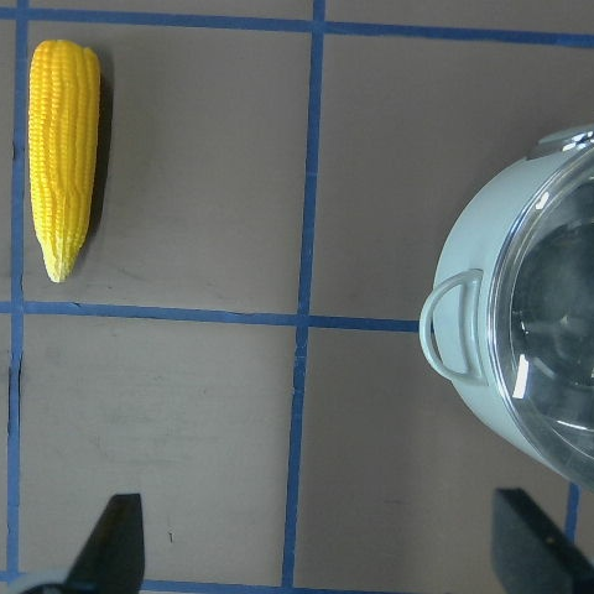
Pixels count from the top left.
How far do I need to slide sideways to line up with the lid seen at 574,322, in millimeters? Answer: Should be 219mm to the right.
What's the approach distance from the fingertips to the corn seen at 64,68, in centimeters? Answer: Around 28.9cm forward.
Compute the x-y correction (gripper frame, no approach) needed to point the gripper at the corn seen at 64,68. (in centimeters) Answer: It's 16.4cm to the left and 20.0cm up.
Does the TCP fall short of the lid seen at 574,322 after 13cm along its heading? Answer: Yep
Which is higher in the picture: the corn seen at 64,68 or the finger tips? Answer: In the picture, the corn seen at 64,68 appears higher than the finger tips.
